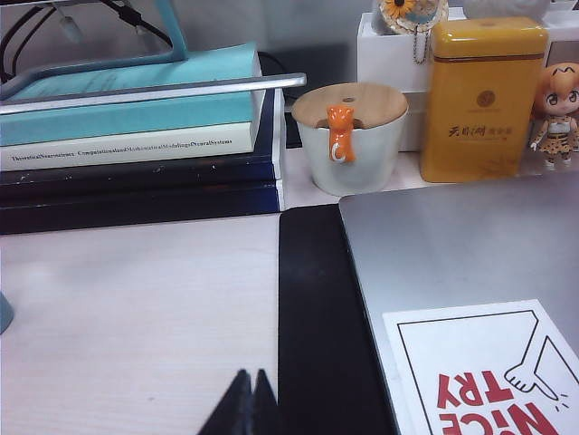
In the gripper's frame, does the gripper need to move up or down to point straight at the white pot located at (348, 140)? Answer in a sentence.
The gripper should go down.

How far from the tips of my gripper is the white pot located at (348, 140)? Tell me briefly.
roughly 267 mm

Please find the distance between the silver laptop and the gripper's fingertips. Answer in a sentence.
The gap is 238 mm.

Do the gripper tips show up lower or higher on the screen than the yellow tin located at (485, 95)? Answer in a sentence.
In the 2D image, the gripper tips appear lower than the yellow tin located at (485, 95).

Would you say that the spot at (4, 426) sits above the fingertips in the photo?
No.

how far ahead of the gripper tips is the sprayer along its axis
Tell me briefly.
148 mm forward.

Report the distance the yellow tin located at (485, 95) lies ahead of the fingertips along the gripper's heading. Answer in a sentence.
I'd say 275 mm.

